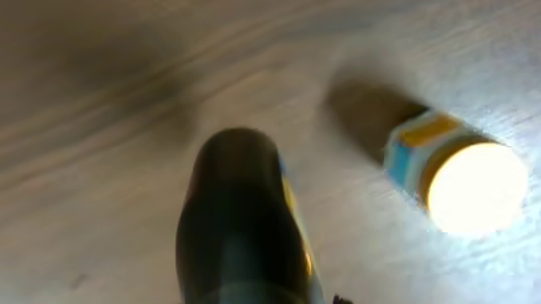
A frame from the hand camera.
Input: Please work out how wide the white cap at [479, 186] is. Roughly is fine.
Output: Roughly 0.04 m.
